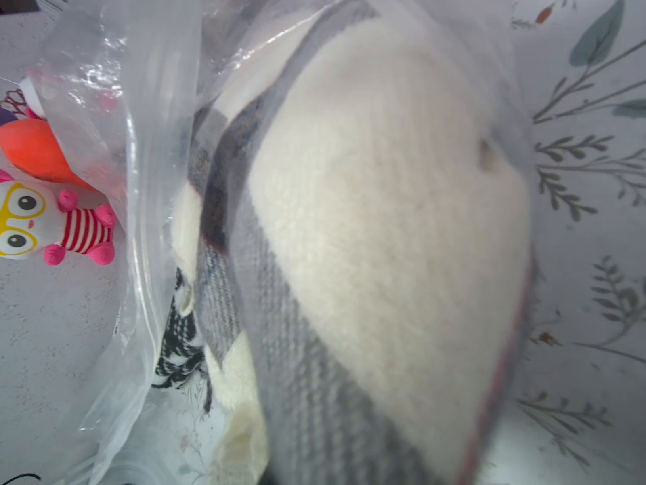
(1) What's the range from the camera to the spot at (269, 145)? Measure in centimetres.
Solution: 6.6 centimetres
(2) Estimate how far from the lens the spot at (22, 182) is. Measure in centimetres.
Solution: 45.6 centimetres
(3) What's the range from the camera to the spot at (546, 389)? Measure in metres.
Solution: 0.112 metres
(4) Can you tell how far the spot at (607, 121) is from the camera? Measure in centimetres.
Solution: 11.7 centimetres
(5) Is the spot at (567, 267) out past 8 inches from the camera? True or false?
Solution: false
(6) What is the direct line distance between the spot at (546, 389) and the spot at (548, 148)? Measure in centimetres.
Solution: 10.2 centimetres
